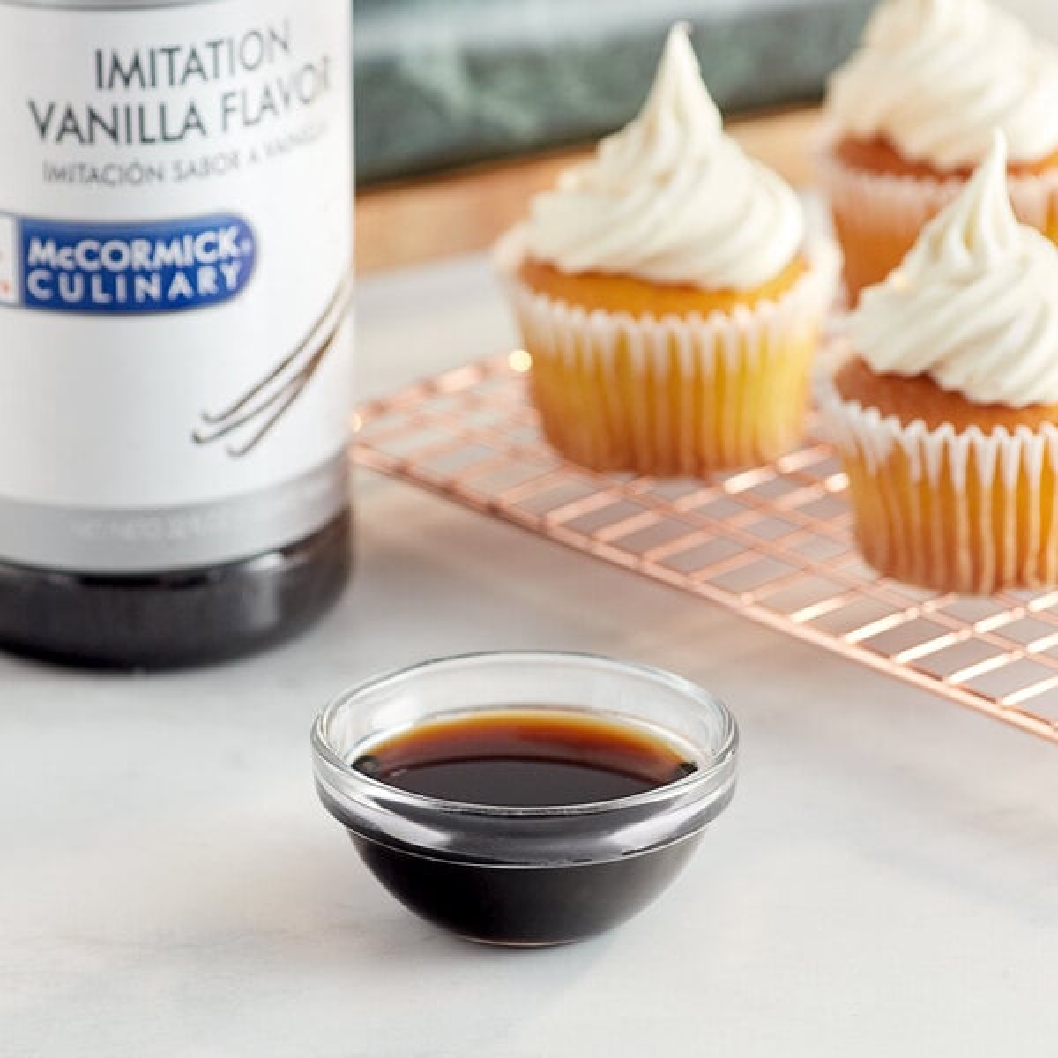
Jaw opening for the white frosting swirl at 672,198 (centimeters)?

5.1

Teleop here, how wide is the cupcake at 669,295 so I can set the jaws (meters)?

0.064

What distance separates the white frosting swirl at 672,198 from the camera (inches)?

27.9

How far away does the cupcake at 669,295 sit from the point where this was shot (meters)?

0.714

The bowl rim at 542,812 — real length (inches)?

2.7

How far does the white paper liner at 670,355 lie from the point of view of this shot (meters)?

0.719

